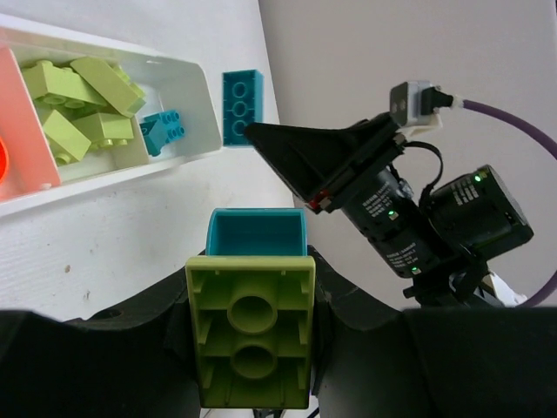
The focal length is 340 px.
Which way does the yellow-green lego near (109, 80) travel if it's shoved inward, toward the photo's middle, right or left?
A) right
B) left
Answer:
A
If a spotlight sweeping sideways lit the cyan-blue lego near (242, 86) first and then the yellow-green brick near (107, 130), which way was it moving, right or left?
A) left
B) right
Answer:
A
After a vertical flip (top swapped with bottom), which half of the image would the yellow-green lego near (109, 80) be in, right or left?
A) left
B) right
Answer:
A
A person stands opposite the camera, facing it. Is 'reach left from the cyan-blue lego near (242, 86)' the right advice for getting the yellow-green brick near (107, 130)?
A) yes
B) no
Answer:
B
